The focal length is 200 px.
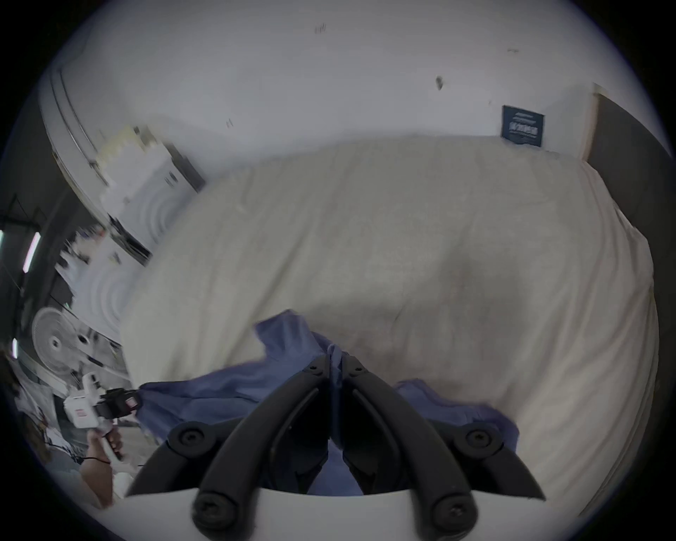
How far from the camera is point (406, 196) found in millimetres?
379

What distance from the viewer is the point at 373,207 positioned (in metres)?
0.39

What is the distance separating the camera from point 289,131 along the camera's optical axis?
745 millimetres

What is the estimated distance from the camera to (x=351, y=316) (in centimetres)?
28.3

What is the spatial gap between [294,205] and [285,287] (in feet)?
0.83

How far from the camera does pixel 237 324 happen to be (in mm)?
347

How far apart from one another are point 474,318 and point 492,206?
0.759 ft

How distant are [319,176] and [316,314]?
1.389ft

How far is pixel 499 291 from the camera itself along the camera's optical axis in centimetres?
21.8

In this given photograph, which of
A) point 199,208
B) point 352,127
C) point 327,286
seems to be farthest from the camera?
point 199,208

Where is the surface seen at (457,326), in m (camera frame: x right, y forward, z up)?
(0.153, 0.220, -0.071)

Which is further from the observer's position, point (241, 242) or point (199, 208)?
point (199, 208)

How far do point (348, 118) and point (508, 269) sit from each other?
745 millimetres

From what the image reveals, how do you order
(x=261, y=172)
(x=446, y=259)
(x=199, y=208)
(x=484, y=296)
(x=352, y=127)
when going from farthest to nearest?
(x=199, y=208), (x=261, y=172), (x=352, y=127), (x=446, y=259), (x=484, y=296)

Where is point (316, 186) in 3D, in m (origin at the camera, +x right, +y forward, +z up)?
(-0.059, 0.520, 0.233)

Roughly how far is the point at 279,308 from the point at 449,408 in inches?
11.61

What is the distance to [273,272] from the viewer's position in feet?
1.27

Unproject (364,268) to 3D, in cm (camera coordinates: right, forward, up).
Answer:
(4.2, 31.8, 0.4)

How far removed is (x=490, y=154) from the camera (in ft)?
1.25

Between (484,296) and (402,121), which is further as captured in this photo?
(402,121)

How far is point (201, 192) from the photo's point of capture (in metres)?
1.05

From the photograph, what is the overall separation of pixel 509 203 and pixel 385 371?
38.0 cm

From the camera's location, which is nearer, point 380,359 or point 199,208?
point 380,359
